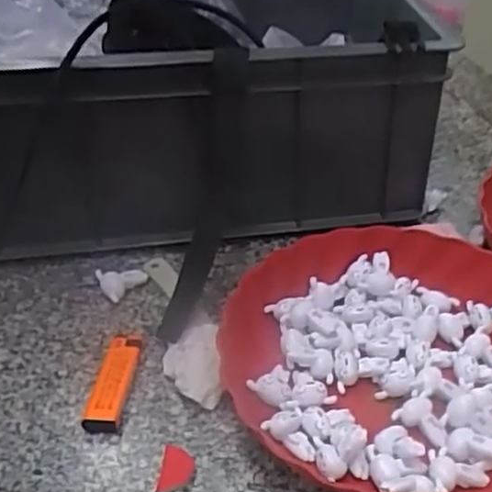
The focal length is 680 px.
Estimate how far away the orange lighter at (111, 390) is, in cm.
46.9
